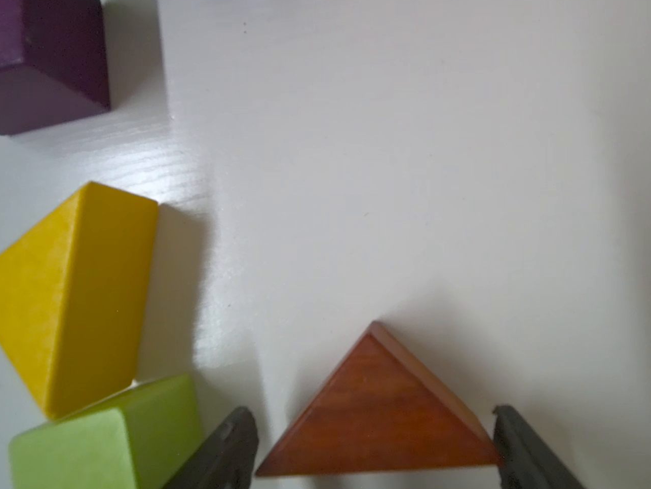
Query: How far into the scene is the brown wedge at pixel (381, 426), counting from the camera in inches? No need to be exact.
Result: 3 inches
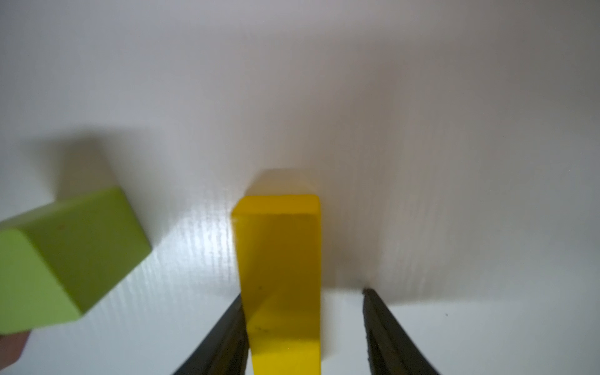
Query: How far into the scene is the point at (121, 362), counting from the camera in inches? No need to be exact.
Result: 4 inches
